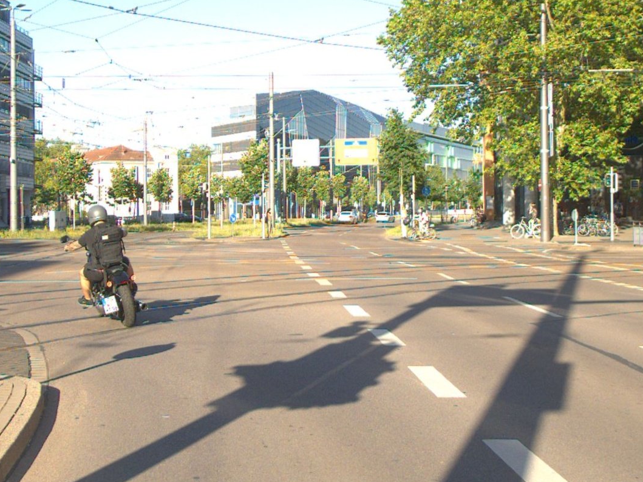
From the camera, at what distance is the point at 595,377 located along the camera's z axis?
9.20 m

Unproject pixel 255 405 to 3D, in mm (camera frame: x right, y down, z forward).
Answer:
(-527, 1239, 7774)

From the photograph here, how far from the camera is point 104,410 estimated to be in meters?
7.41

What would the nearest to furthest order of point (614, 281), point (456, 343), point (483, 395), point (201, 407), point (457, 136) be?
1. point (201, 407)
2. point (483, 395)
3. point (456, 343)
4. point (614, 281)
5. point (457, 136)

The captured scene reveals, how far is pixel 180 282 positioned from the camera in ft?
69.1

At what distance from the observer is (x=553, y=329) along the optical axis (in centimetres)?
1303

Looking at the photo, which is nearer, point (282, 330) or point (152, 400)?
point (152, 400)

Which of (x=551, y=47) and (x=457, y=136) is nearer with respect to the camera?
(x=551, y=47)

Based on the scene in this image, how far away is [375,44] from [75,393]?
53.2 metres

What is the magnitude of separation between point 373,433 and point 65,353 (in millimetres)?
4730

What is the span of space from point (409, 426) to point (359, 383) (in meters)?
1.72

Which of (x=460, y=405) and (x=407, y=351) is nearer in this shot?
(x=460, y=405)

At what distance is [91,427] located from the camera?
23.3 feet

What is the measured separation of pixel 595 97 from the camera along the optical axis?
177ft

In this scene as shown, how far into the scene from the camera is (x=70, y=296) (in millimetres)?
17759

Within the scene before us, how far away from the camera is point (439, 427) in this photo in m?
7.07

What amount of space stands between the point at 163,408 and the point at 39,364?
2558 mm

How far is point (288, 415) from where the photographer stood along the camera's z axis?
24.6 feet

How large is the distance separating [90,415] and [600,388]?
14.4 feet

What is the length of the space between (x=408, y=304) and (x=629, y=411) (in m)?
8.17

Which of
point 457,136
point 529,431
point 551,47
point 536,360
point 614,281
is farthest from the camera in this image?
point 457,136

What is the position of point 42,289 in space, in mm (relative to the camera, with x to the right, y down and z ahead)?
(-5595, 936, 19460)

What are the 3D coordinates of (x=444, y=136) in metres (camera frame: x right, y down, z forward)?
(7.03, -5.70, 56.34)
